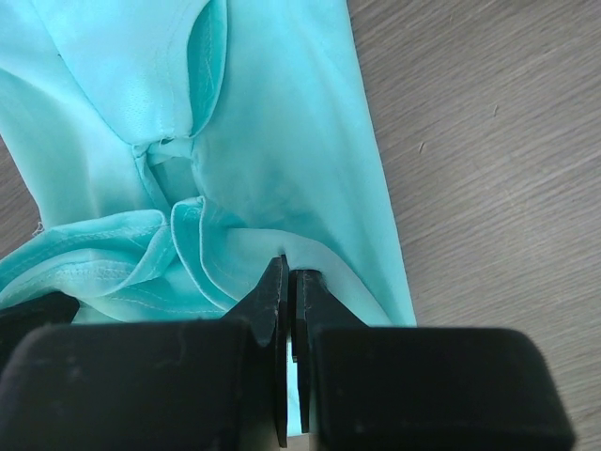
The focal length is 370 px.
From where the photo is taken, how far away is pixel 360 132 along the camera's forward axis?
19.1 cm

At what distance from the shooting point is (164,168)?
0.213 meters

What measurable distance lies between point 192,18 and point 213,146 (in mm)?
63

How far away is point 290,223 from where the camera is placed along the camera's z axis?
0.674 feet

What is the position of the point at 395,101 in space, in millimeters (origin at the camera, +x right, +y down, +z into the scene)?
(49, -65, 193)

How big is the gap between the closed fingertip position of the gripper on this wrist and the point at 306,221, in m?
0.058

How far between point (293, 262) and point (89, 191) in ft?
0.499

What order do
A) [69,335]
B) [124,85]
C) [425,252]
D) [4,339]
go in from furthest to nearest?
[425,252] > [124,85] > [4,339] > [69,335]

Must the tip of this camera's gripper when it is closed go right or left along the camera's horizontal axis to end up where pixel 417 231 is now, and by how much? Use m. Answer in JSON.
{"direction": "right", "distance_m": 0.067}

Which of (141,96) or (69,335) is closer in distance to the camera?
(69,335)

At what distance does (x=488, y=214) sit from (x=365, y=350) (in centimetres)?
18.8

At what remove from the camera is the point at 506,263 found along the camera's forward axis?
19.9 centimetres

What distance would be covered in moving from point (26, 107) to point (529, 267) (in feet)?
0.986

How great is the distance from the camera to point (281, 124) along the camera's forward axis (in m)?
0.200

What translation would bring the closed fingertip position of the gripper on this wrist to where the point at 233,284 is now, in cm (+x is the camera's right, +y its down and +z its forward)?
(-2.6, 0.7, 0.4)

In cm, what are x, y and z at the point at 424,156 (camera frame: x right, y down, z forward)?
(6.6, -3.7, 19.5)

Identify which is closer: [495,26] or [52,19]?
[495,26]

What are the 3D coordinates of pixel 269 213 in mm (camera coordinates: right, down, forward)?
(-18, -6, 207)

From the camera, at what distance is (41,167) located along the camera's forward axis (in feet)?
0.725

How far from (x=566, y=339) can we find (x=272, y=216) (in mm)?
176

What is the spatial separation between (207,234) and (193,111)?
0.070 meters

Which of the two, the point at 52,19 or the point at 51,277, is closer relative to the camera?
the point at 51,277

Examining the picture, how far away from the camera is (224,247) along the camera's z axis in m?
0.164

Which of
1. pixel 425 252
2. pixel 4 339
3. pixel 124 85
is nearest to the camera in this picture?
pixel 4 339

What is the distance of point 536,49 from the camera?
17.4 centimetres

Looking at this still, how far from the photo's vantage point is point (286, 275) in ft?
0.394

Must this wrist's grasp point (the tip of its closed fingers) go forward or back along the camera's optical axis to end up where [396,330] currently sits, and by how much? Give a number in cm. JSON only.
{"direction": "back", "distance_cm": 11.5}
